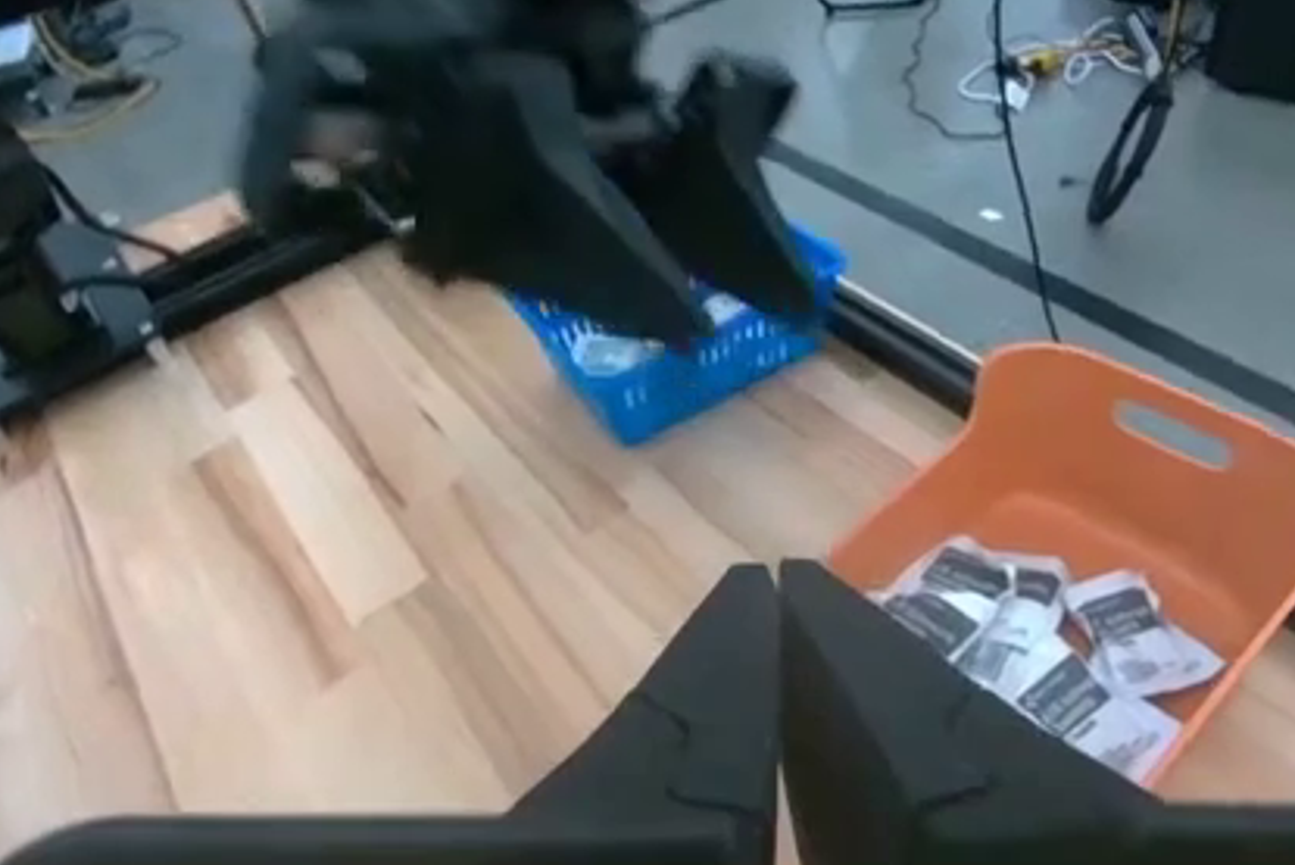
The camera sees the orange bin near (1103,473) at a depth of 424 millimetres.
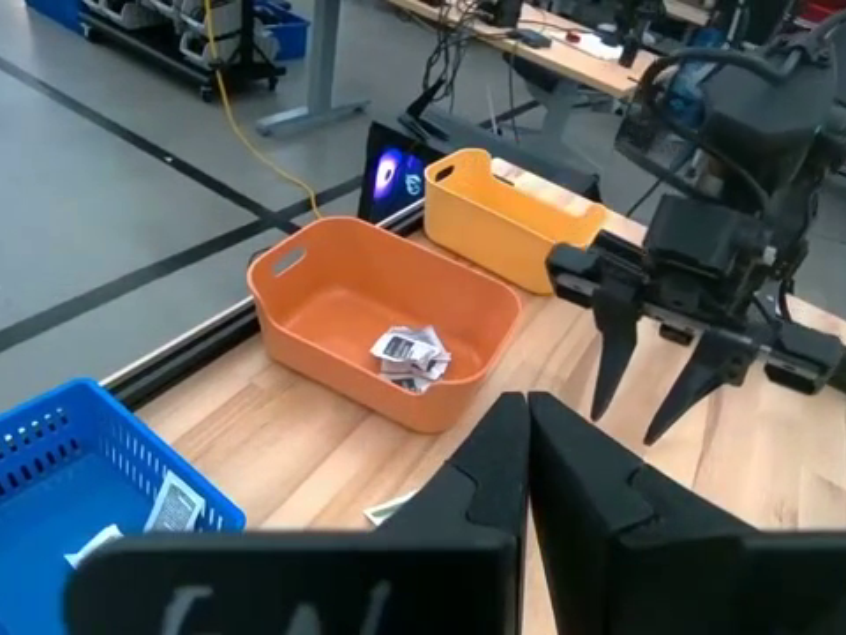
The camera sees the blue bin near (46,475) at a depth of 351 millimetres.
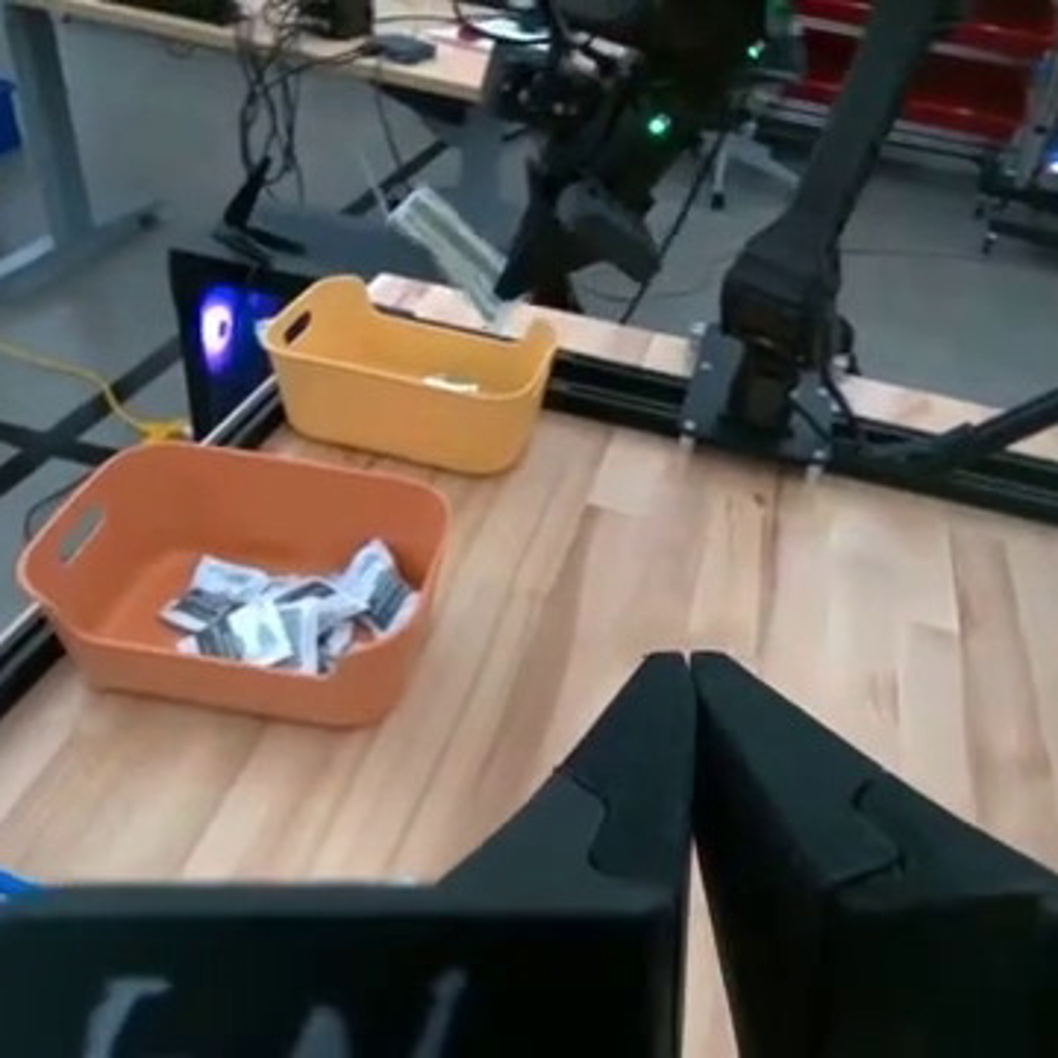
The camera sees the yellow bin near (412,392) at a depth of 668 millimetres.
